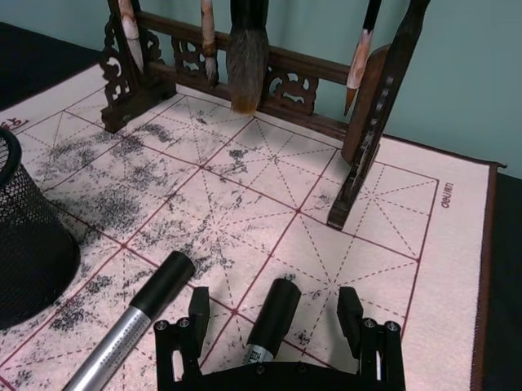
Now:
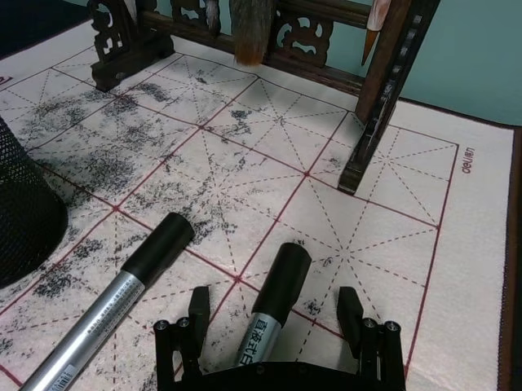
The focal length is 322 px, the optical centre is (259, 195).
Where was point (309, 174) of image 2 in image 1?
[300, 211]
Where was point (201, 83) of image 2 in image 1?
[201, 123]
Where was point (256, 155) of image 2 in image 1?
[252, 194]
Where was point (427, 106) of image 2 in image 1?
[411, 142]
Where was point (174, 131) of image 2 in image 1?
[176, 171]
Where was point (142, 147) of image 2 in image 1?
[147, 186]
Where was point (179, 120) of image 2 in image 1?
[181, 160]
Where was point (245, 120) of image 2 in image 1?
[241, 160]
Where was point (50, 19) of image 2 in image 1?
[63, 63]
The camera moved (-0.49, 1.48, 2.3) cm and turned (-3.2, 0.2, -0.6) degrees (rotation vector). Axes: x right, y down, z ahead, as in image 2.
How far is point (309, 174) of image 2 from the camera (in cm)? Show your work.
Match in image 1: (300, 211)
Lens distortion: small
With the camera's turn undone = (300, 211) rotated by (3.2, -0.2, 0.6) degrees = (299, 193)
Shift in y = 193 − 174 = 19 px
Pixels from centre = 193 − 195 = -2 px
Depth = (focal length × move down − pixels from centre × move ahead) / shift = (322 × 1.48 − (-2) × 2.3) / 19 = (476.56 − (-4.6)) / 19 = 481.16 / 19 = 25.3 cm
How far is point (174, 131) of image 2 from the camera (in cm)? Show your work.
Match in image 1: (176, 171)
Lens distortion: small
With the camera's turn undone = (176, 171) rotated by (3.2, -0.2, 0.6) degrees = (175, 152)
Shift in y = 152 − 131 = 21 px
Pixels from centre = 152 − 195 = -43 px
Depth = (focal length × move down − pixels from centre × move ahead) / shift = (322 × 1.48 − (-43) × 2.3) / 21 = (476.56 − (-98.9)) / 21 = 575.46 / 21 = 27.4 cm
